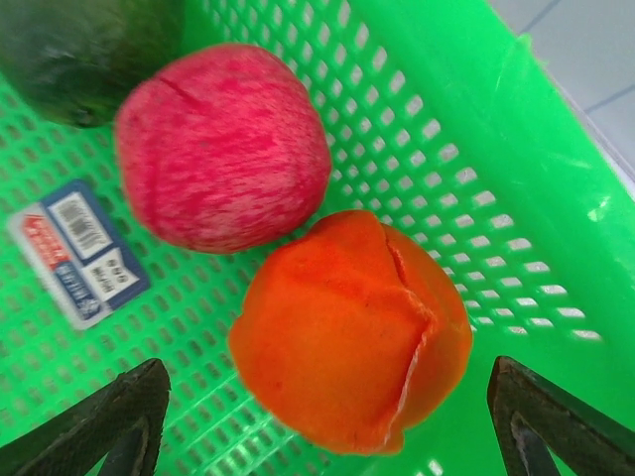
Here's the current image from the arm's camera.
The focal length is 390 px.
Prompt: If the pink-red apple at x=223, y=149 had been mistakenly moved to exactly where the orange fruit at x=352, y=328 is, which way would it need to go back in the image, right or left?
(A) right
(B) left
Response: (B)

Prompt: Which way do you tap the orange fruit at x=352, y=328, right or left in this view, to close the gap between it and the pink-red apple at x=223, y=149?
(A) left
(B) right
Response: (A)

Prompt: Pulling a blind down over this picture from the top, which disappears first: the pink-red apple at x=223, y=149 or the orange fruit at x=352, y=328?
(A) the orange fruit
(B) the pink-red apple
Response: (B)

